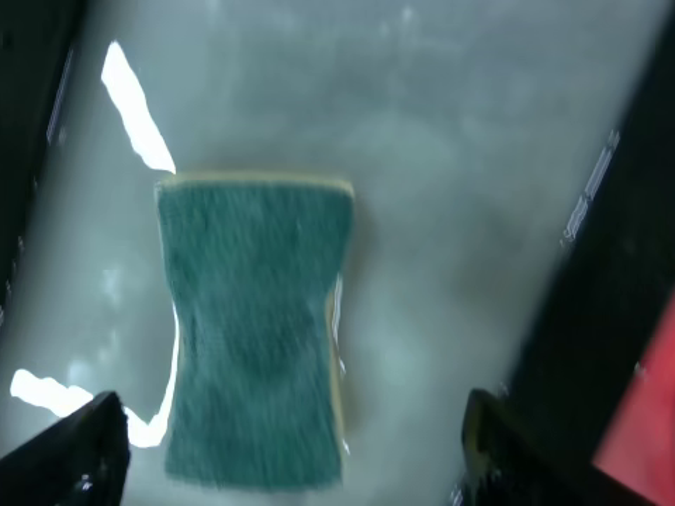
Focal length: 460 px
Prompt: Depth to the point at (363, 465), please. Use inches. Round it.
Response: Approximately 6 in.

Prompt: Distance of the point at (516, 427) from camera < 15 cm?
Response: Yes.

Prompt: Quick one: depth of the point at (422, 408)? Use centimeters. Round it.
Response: Approximately 16 cm.

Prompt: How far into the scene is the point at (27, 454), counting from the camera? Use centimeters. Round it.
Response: Approximately 6 cm.

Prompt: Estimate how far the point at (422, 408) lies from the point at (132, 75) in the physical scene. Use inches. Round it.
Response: Approximately 6 in.

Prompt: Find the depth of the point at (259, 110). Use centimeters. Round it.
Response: Approximately 14 cm.

